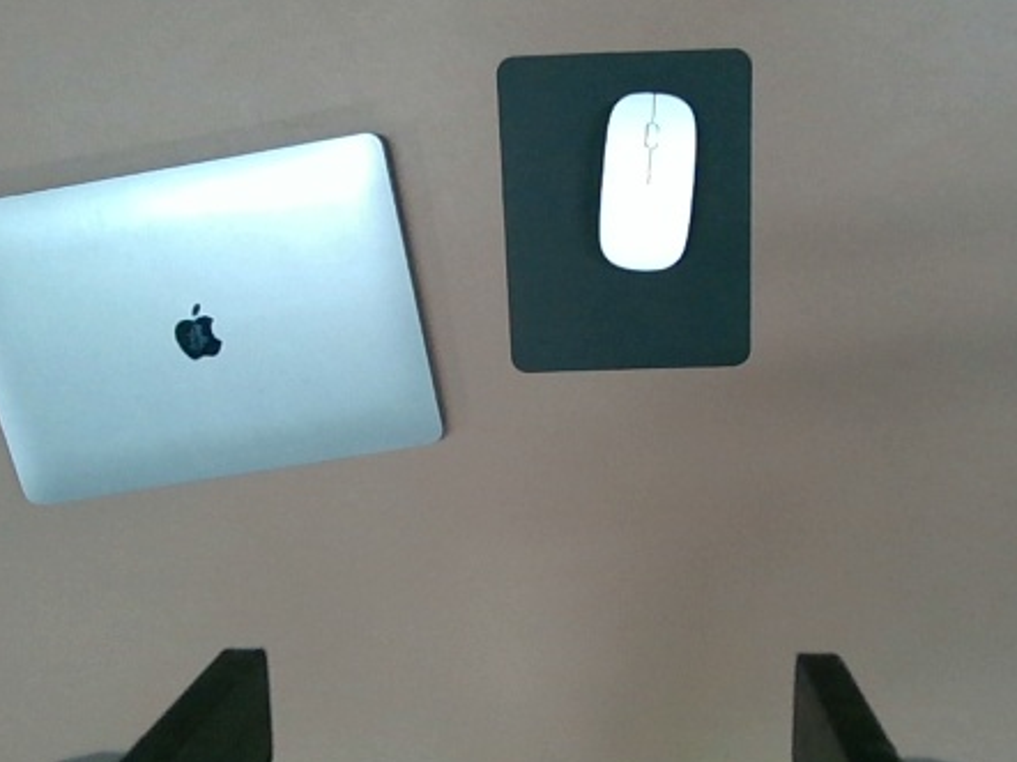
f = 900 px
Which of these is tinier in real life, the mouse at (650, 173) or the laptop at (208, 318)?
The mouse.
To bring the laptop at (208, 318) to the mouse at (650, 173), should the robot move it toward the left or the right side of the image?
Right.
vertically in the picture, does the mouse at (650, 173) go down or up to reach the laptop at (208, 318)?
Down.
